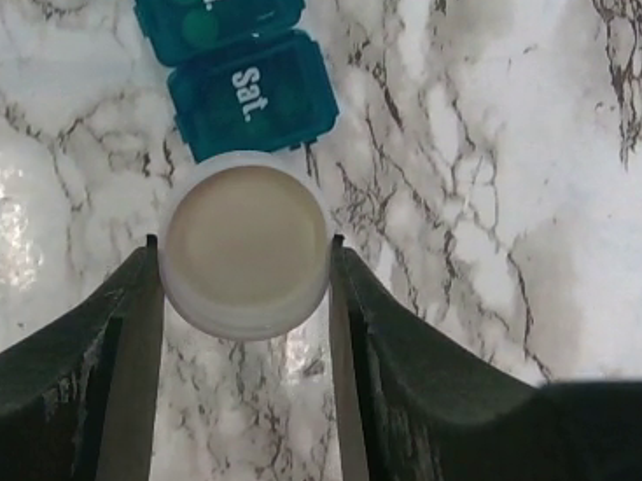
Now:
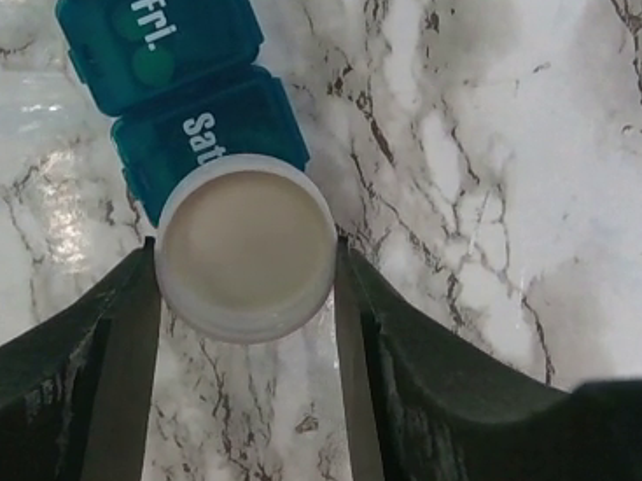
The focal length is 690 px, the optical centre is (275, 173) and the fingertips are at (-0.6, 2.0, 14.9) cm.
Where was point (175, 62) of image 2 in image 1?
[220, 25]
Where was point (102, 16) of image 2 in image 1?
out of view
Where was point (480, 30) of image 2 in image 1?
[480, 14]
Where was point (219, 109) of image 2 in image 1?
[264, 65]
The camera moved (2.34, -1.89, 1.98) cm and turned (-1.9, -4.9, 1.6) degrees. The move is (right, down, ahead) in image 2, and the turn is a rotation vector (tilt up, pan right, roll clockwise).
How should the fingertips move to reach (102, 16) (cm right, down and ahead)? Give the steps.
Same point in image 1: out of view, so can't triangulate
Depth ≈ 14.8 cm
Right of the camera = (x - centre x) * depth / focal length = (102 - 275) * 14.8 / 690 = -3.7 cm
Down from the camera = (y - centre y) * depth / focal length = (16 - 173) * 14.8 / 690 = -3.4 cm
From the fingertips = (right, down, depth) - fingertips = (-3.7, -3.4, 14.8) - (-0.6, 2.0, 14.9) = (-3.1, -5.4, -0.1) cm
Would closing now pinch that exact spot? no
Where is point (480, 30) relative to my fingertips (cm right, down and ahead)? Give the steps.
Same point in image 1: (480, 14)
Lens distortion: small
Without the rotation = (480, 14) rotated by (1.9, 4.9, -1.6) degrees = (543, -22)
Shift in x = 543 - 480 = 63 px
Pixels from centre = 543 - 275 = 268 px
Depth = (focal length * move right - pixels from centre * move ahead) / shift = (690 * 2.34 - 268 * 1.98) / 63 = (1614.6 - 530.64) / 63 = 1083.96 / 63 = 17.2 cm
Right of the camera = (x - centre x) * depth / focal length = (480 - 275) * 17.2 / 690 = 5.1 cm
Down from the camera = (y - centre y) * depth / focal length = (30 - 173) * 17.2 / 690 = -3.6 cm
From the fingertips = (right, down, depth) - fingertips = (5.1, -3.6, 17.2) - (-0.6, 2.0, 14.9) = (5.7, -5.6, 2.3) cm
Would closing now pinch that exact spot? no
